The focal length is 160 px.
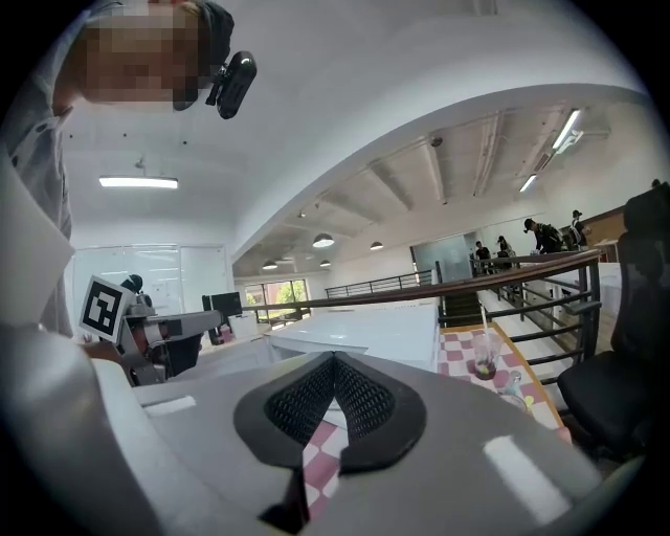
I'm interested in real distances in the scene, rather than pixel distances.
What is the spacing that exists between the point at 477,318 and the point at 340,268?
6322 mm

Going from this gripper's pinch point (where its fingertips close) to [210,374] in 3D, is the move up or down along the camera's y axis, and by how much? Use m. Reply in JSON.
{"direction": "down", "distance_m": 0.228}

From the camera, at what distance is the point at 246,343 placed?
402 millimetres

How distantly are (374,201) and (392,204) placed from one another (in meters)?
0.808

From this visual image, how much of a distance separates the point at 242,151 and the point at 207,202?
1.547 m

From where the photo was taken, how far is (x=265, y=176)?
2.253m

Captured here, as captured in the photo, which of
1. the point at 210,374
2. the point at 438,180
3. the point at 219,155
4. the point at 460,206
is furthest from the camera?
the point at 460,206

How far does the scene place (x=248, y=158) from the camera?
8.512 feet

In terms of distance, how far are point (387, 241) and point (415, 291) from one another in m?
5.998

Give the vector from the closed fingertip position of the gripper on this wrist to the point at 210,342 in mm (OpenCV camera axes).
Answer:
(-1225, 676, 1142)

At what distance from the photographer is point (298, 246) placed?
635.5 cm

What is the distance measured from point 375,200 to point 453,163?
2.682 metres

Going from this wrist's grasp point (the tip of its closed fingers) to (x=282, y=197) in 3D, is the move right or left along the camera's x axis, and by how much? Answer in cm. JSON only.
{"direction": "left", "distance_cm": 69.6}

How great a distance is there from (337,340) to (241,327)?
1573 millimetres

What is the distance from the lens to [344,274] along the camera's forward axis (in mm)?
7056

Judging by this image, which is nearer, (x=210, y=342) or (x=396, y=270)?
(x=210, y=342)

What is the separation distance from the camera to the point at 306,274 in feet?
21.721

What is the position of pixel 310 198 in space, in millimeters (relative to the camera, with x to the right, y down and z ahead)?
(-307, -882, 1851)

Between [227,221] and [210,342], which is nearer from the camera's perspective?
[210,342]

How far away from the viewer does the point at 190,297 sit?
8.221ft

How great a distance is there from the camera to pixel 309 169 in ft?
5.197

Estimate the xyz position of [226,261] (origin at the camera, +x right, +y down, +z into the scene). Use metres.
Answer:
(-2.465, -0.188, 3.185)

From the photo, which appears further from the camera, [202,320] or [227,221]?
[227,221]

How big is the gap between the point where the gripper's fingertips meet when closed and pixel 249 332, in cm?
176.6

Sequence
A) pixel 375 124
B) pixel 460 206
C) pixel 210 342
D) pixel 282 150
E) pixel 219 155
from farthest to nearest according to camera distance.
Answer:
1. pixel 460 206
2. pixel 219 155
3. pixel 282 150
4. pixel 210 342
5. pixel 375 124

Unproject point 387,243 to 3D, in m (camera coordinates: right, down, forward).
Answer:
(2.282, -1.129, 6.602)

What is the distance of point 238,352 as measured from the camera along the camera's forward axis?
0.380 m
